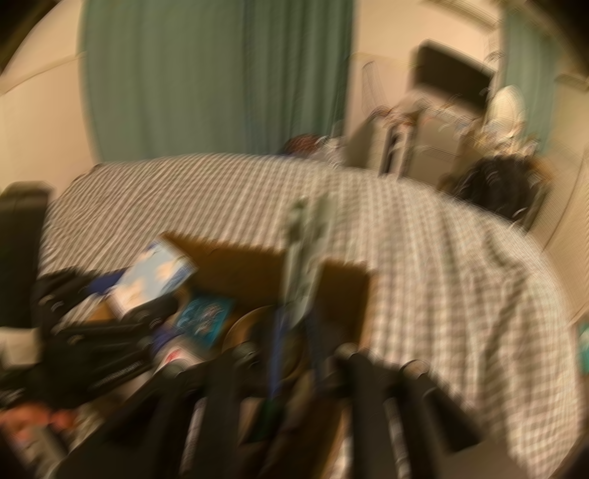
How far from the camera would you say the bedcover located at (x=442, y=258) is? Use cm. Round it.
30

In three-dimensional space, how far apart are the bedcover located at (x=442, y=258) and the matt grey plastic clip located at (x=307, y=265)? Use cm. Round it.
30

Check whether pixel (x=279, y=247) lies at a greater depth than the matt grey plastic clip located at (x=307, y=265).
yes

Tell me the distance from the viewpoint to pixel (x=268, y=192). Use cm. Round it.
41

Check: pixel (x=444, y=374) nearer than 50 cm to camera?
yes

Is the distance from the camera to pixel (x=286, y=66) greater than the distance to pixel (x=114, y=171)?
yes

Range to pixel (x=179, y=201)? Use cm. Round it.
41

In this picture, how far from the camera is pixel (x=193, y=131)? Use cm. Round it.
121

